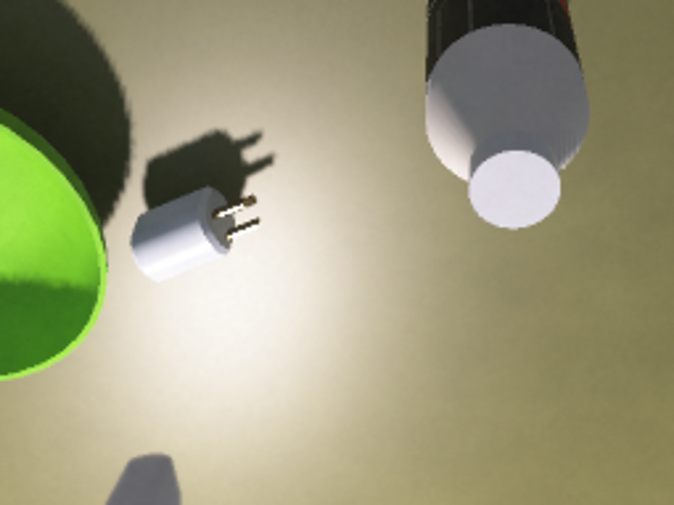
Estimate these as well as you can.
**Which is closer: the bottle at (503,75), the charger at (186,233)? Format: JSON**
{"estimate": "bottle"}

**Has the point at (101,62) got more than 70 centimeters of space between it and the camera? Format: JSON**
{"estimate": false}

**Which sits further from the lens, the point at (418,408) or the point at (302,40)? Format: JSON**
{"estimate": "point at (418,408)"}

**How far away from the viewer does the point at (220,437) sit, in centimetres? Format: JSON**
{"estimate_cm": 65.4}

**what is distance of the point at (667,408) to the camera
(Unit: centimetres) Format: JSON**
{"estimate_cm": 61.7}

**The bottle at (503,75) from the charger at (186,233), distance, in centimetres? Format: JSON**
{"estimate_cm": 20.3}

